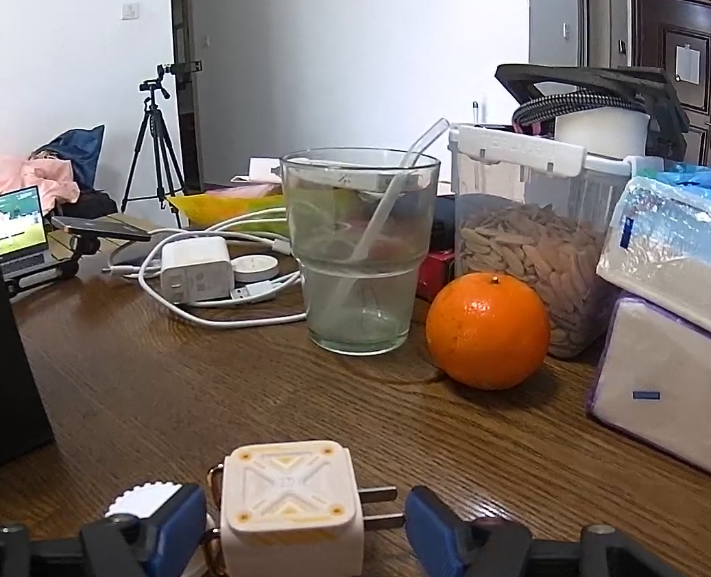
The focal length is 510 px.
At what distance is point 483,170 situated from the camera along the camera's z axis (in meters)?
0.292

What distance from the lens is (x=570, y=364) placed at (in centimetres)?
28.7

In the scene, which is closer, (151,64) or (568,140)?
(568,140)

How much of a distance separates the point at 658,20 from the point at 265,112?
11.179ft

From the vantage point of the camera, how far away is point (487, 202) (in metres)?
0.299

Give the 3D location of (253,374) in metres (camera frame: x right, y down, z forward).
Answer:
(-0.055, 0.046, 0.270)

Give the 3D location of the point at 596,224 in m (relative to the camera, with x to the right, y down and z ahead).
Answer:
(0.131, -0.039, 0.257)

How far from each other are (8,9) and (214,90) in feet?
7.359

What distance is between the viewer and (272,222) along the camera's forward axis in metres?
0.444

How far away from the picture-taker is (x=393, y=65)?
2.732 meters

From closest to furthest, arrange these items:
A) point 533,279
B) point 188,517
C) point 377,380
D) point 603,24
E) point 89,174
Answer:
point 188,517
point 377,380
point 533,279
point 89,174
point 603,24

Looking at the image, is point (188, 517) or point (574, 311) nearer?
point (188, 517)

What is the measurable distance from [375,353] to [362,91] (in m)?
2.919

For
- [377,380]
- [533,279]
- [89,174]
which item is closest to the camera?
[377,380]

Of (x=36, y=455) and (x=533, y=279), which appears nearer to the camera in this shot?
(x=36, y=455)

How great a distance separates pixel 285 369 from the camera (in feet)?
0.909

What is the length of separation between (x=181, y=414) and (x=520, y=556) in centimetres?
19.6

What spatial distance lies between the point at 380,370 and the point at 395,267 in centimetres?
5.7

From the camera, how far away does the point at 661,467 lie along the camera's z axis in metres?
0.202

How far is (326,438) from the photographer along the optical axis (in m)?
0.222

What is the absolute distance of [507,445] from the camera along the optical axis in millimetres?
218

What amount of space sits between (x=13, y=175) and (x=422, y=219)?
202.0cm

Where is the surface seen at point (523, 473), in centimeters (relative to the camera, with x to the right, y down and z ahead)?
(7.4, 7.7, 20.1)
